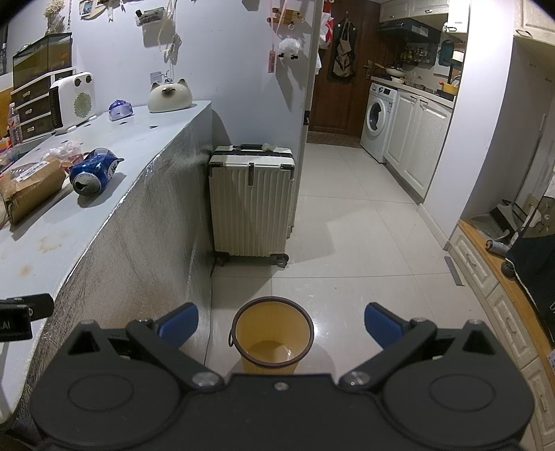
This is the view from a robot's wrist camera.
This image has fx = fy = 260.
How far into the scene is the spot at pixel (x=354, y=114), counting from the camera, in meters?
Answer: ~2.89m
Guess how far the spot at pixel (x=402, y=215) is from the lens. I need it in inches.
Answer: ~70in
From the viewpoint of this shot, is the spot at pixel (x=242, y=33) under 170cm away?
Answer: Yes
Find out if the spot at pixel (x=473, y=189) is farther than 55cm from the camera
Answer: Yes
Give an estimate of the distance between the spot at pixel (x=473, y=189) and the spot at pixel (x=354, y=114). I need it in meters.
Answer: ~2.12m
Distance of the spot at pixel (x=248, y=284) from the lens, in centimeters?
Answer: ~119cm
